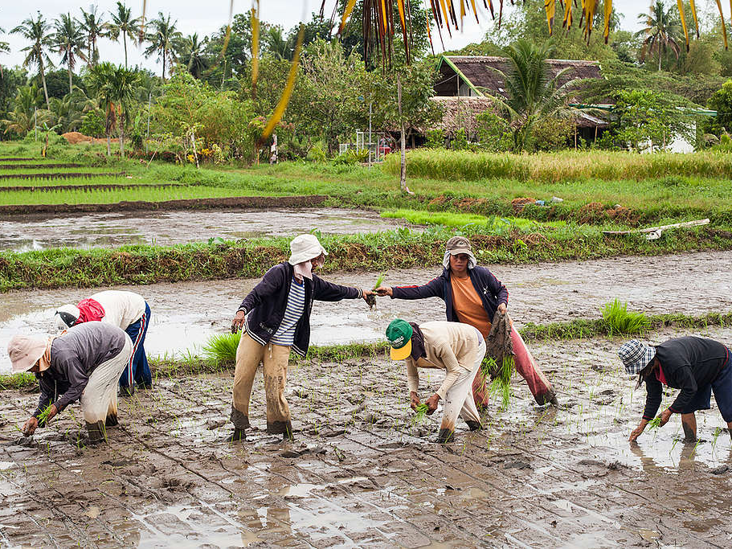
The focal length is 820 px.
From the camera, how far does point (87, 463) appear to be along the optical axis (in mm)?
5103

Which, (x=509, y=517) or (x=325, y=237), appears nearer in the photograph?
(x=509, y=517)

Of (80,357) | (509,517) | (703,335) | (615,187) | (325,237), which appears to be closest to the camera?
(509,517)

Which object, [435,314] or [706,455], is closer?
[706,455]

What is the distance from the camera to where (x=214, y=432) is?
566 cm

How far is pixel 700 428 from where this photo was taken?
5.79 metres

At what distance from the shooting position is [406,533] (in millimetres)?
4161

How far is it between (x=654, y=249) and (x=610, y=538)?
11.3 m

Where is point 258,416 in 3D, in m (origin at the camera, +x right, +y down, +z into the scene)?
(-0.79, 1.04, 6.01)

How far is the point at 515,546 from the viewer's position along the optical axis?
13.1 ft

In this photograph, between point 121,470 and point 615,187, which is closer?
point 121,470

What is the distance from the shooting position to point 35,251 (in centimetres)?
1239

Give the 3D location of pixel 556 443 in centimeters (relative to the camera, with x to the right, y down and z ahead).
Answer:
(127, 113, 548)

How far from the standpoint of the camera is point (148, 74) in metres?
55.0

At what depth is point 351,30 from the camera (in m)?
1.60

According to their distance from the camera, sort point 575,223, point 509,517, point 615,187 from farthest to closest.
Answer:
point 615,187
point 575,223
point 509,517

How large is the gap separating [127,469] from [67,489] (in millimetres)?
389

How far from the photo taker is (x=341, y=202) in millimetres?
23732

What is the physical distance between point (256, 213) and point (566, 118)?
1467cm

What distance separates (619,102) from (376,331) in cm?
2521

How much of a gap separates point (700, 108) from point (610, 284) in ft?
84.0

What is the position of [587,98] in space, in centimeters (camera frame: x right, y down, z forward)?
(954, -757, 3525)

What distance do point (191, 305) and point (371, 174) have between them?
63.7ft
